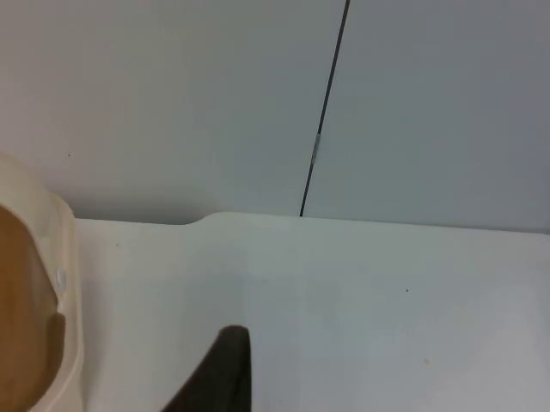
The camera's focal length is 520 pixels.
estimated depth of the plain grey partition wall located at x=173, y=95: 0.566 meters.
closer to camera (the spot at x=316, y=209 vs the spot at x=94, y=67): The spot at x=94, y=67.
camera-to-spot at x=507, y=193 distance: 0.698 meters.
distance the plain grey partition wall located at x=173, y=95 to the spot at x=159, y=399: 0.316 meters.
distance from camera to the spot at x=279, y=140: 0.616 meters.
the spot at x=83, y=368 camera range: 0.538 meters.
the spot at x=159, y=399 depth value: 0.524 meters.
